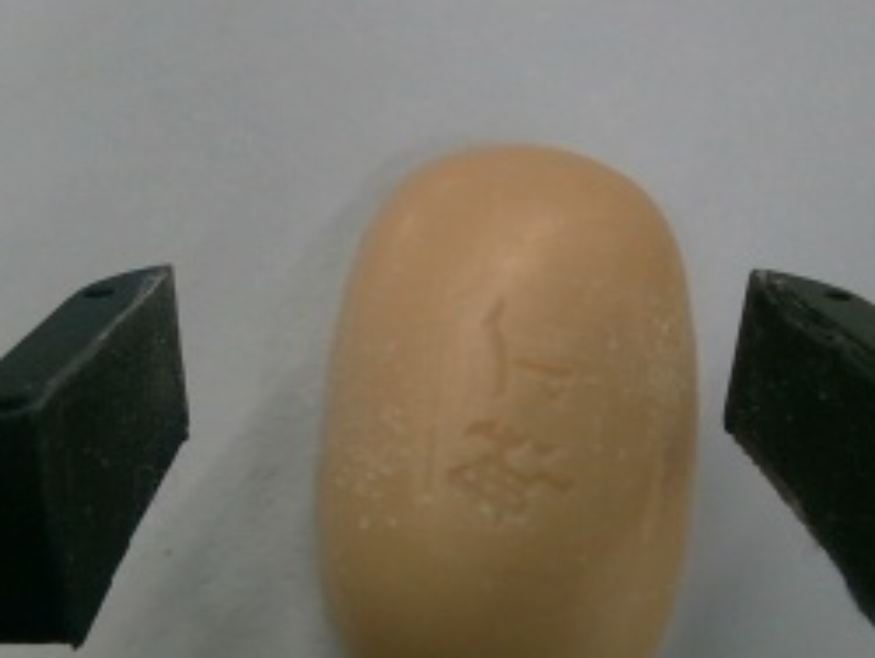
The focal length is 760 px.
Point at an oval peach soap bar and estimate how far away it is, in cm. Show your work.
Location: (505, 484)
Edges: (328, 421), (690, 454)
Span in the image = √((690 - 328)² + (454 - 421)²) = 364 px
Real span ≈ 5.4 cm
Distance from the camera = focal length × real span / span in the image = 760 × 5.4 / 364 = 11.3 cm
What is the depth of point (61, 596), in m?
0.07
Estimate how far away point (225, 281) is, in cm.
14.3
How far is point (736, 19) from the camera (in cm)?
15.5
